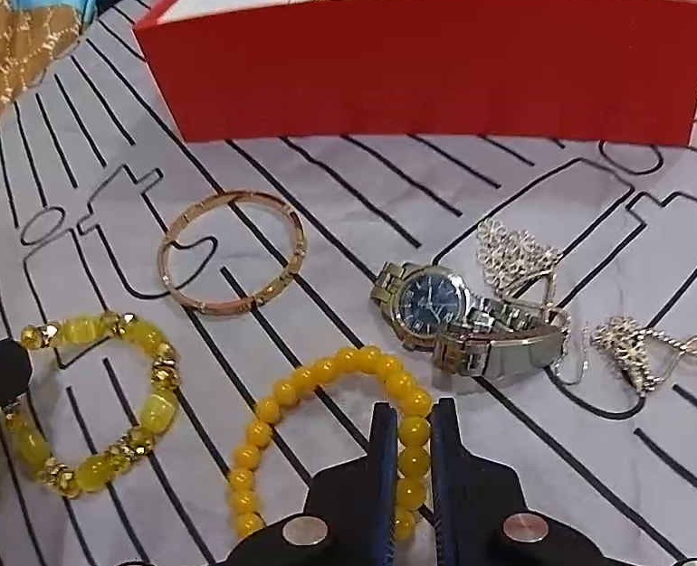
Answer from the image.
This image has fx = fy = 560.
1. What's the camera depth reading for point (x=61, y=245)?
Its depth is about 9.2 in.
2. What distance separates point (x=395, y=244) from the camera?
7.5 in or so.
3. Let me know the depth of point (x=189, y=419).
6.6 in from the camera.
